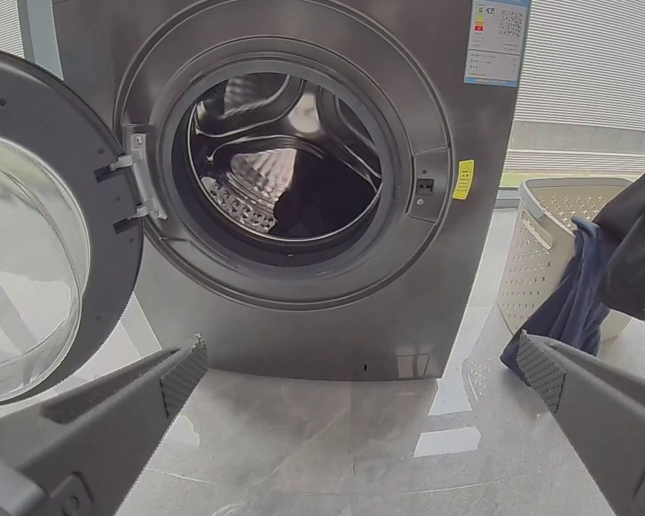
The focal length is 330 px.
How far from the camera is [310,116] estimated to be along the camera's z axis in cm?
51.2

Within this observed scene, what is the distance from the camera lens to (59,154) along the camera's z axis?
312 millimetres

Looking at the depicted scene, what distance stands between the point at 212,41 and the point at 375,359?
1.909ft

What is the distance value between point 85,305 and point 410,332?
502mm

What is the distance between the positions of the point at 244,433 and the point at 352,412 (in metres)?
0.210

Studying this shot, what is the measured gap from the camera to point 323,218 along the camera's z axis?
639mm

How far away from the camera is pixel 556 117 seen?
101.8 centimetres

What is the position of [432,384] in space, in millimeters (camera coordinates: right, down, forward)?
(225, 277, 684)

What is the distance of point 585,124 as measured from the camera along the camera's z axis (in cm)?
102.1

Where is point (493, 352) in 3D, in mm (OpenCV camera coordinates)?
(389, 237, 723)

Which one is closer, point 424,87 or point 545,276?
point 424,87

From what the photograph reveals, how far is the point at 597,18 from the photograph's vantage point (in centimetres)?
74.3

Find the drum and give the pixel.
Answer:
[284, 166]

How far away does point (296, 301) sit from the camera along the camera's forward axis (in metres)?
0.549

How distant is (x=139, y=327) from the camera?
2.632 feet

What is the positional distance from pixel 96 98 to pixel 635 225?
731 mm

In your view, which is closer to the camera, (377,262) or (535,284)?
(377,262)

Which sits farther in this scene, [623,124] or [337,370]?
[623,124]
